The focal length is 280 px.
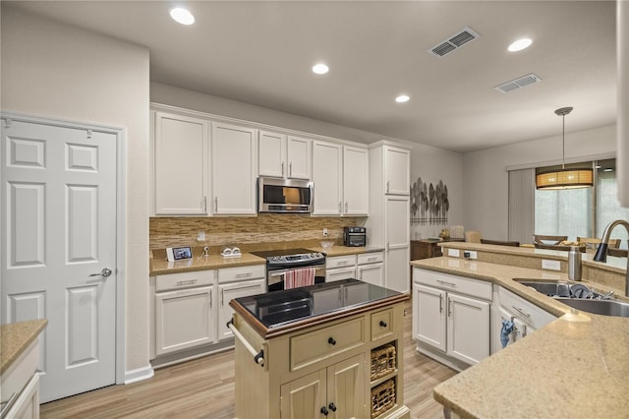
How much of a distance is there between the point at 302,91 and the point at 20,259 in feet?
9.61

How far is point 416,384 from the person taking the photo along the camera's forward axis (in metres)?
2.37

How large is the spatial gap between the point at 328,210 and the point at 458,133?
2900 mm

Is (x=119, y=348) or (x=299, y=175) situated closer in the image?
(x=119, y=348)

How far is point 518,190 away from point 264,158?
206 inches

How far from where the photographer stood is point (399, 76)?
2.99 metres

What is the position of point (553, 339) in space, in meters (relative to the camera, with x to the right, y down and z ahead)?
(0.93, 0.50, 1.10)

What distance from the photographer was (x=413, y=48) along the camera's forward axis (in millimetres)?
2480

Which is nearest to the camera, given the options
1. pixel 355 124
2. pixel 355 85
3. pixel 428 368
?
pixel 428 368

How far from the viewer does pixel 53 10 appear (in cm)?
202

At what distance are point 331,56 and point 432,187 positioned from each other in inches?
167

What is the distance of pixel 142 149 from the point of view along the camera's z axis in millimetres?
2416

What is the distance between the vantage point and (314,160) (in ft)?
12.8

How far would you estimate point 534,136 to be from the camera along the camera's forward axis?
5227mm

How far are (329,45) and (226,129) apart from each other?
56.9 inches

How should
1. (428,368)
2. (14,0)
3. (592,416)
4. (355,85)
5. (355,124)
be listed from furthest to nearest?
(355,124) → (355,85) → (428,368) → (14,0) → (592,416)

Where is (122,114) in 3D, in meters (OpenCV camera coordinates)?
(-1.58, -0.78, 2.34)

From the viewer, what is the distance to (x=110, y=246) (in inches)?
90.2

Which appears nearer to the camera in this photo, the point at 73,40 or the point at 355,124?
the point at 73,40

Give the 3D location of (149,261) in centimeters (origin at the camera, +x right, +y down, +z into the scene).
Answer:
(-152, 48, 262)

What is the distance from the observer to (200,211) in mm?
3035

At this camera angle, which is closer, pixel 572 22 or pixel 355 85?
pixel 572 22

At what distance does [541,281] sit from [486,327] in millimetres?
538
